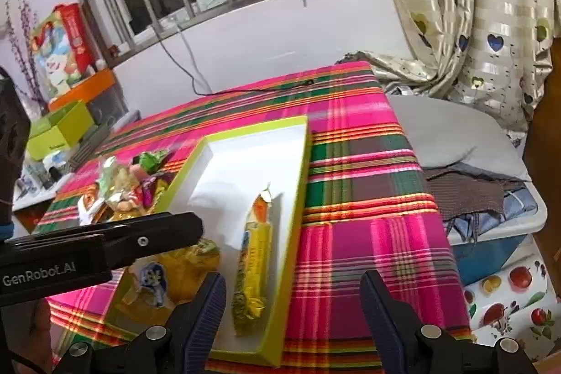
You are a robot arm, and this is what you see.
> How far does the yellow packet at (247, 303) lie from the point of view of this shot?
It's 17.5 centimeters away.
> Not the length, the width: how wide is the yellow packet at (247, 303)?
About 2.1 centimeters, judging by the image.
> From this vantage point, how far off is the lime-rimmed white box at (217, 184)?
That's 33.3 centimeters.
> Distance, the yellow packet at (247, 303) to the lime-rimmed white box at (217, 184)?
They're about 19.1 centimeters apart.
